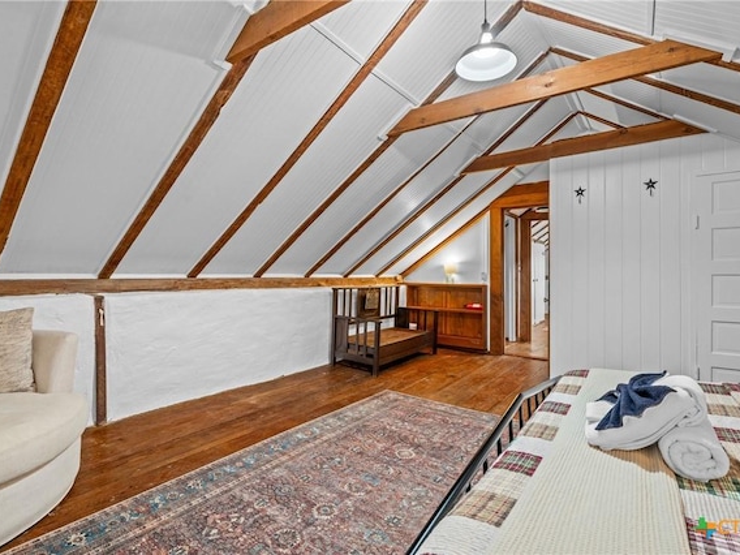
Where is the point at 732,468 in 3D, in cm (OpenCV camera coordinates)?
(111, 58, 115)

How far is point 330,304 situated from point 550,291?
8.49 feet

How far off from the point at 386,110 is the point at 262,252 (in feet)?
5.95

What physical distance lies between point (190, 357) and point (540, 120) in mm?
4252

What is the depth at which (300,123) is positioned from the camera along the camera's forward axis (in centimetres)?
286

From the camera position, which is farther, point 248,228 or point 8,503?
point 248,228

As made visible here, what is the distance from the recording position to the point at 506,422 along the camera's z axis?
1.55 m

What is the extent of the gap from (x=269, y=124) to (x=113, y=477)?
2.36 metres

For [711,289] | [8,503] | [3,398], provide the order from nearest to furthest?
[8,503] < [3,398] < [711,289]

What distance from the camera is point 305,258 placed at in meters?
4.52

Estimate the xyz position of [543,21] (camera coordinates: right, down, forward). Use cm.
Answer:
(121, -178, 269)

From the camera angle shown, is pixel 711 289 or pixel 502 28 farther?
pixel 711 289

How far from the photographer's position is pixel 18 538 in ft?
5.81

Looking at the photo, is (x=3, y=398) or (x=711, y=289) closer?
(x=3, y=398)

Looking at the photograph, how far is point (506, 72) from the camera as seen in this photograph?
95.8 inches

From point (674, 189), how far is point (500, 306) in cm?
251

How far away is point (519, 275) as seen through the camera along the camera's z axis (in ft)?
22.2

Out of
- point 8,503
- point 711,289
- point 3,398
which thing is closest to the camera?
point 8,503

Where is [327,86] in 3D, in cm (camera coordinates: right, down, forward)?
(-29, -131, 272)

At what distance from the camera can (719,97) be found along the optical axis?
8.59 feet

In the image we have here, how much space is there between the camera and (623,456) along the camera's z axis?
1.21 m

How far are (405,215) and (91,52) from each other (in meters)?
3.42

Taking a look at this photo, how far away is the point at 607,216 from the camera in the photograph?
382 centimetres
